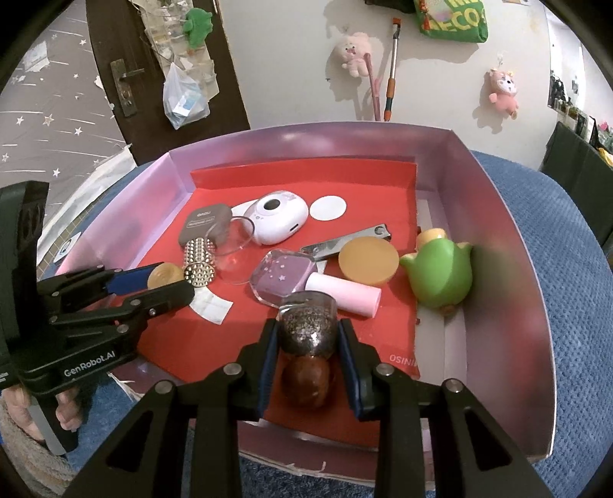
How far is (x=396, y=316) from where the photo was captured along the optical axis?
12.7 centimetres

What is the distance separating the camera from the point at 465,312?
11.9 cm

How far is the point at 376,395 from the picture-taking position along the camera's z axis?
68 mm

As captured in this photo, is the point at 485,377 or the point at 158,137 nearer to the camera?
the point at 485,377

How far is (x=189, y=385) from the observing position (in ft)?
0.227

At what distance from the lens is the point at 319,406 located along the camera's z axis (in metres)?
0.095

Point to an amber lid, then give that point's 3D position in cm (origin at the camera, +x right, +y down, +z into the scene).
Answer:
(368, 261), at (3.6, -0.3, 13.7)

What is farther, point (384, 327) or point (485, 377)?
point (384, 327)

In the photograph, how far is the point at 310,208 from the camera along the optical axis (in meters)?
0.205

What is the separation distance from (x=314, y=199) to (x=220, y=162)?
0.118 meters

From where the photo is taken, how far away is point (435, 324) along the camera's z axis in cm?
12.1

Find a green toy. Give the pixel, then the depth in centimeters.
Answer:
(437, 276), 11.1 centimeters

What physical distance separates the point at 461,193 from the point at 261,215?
0.152 metres

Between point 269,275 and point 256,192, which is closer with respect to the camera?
point 269,275

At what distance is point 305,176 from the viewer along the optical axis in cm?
21.8

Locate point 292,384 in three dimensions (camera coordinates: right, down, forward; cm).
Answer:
(-0.6, 5.2, 9.3)

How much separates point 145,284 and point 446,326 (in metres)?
0.220

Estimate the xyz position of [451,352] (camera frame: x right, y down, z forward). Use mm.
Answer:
(82, 49, 109)

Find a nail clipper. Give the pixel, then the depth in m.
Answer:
[345, 241], 0.162 m

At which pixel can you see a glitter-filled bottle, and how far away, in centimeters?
(307, 326), 10.6 centimeters

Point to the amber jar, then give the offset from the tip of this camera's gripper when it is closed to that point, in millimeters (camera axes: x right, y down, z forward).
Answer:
(308, 344), offset (-1, -1, -27)

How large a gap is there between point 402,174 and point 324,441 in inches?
8.14
